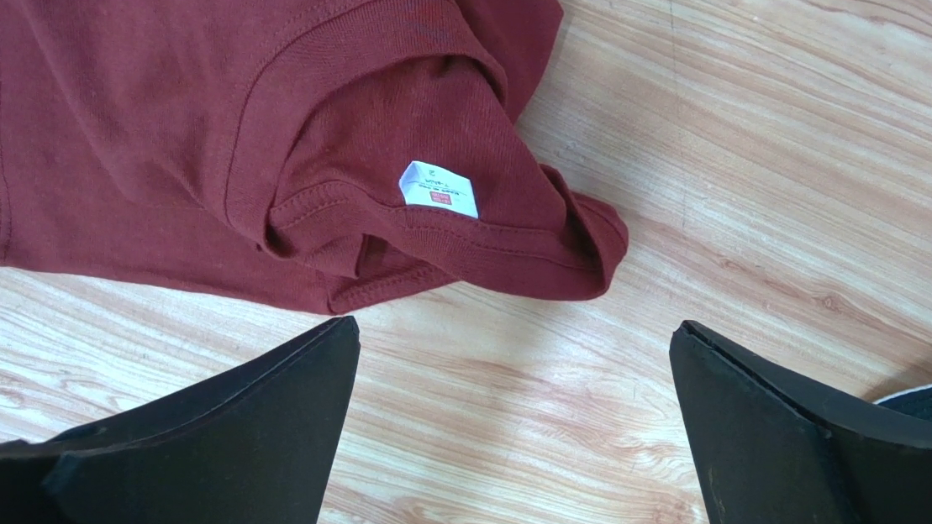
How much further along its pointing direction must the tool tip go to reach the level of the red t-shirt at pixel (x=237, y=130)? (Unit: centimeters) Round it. 9 cm
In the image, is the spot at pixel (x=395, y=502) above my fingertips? no
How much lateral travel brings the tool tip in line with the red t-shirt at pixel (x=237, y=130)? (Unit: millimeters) 103 mm to the left
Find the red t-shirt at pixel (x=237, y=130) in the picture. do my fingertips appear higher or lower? lower
